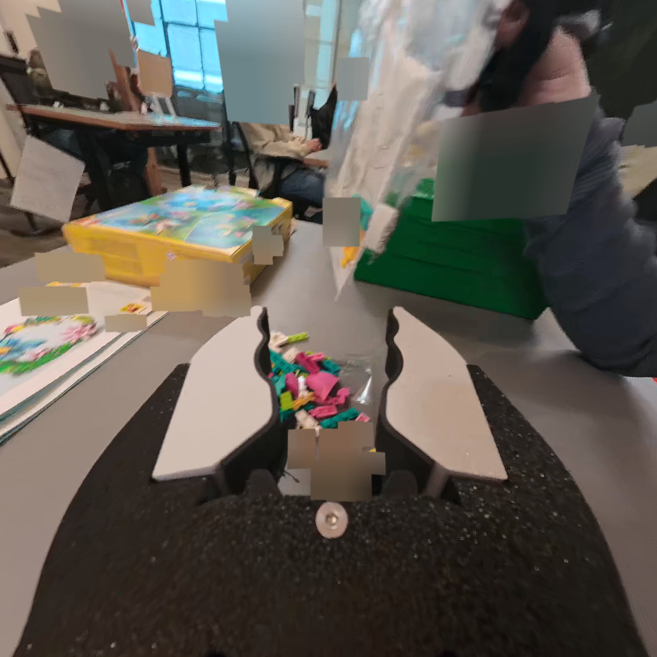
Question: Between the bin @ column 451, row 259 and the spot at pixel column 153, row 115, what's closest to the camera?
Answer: The nearer one is the bin @ column 451, row 259.

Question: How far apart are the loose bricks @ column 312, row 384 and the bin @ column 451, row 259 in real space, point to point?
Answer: Roughly 25.5 centimetres.

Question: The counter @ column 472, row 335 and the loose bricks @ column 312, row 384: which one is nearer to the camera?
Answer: I'd say the loose bricks.

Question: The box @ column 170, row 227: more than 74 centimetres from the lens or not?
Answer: nope

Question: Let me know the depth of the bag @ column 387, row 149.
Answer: It's about 10.7 centimetres away.

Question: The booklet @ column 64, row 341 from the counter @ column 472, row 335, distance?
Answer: ~41.6 centimetres

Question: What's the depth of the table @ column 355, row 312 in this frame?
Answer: Its depth is about 34.6 centimetres.

